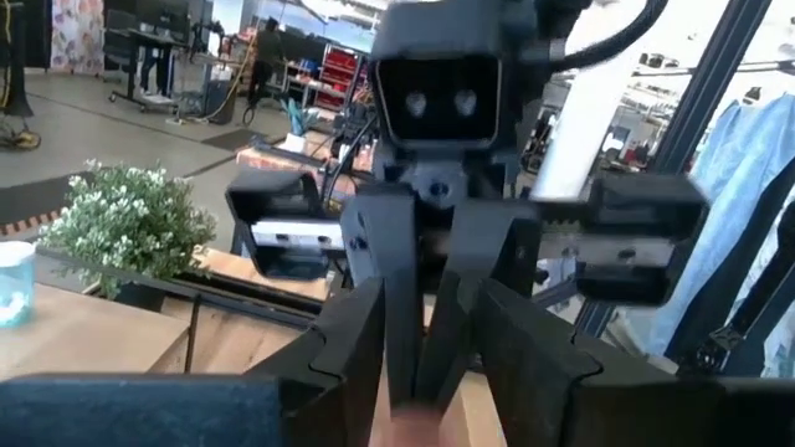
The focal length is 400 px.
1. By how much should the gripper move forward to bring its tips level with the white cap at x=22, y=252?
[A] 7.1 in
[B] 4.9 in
A
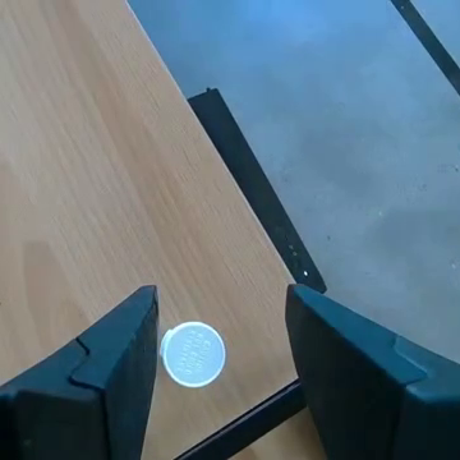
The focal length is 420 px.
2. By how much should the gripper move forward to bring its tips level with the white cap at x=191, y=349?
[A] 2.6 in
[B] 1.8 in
B
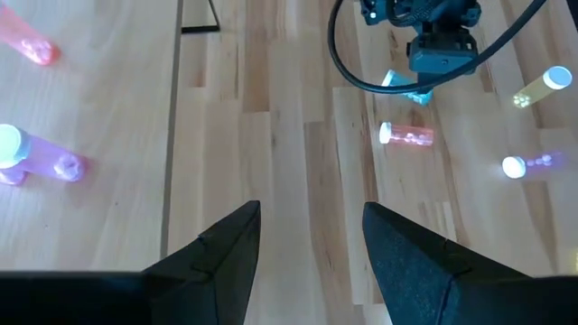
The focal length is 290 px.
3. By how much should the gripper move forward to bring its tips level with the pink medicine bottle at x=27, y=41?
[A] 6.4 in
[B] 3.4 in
A
